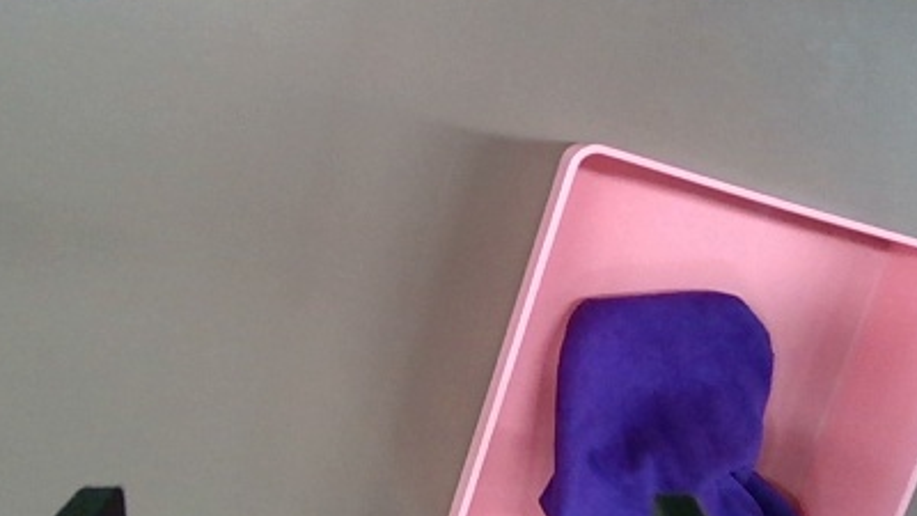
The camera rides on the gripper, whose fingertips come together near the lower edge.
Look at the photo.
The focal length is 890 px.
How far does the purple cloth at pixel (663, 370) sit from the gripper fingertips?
17.5 inches.
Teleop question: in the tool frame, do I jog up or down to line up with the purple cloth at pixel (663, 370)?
Down.
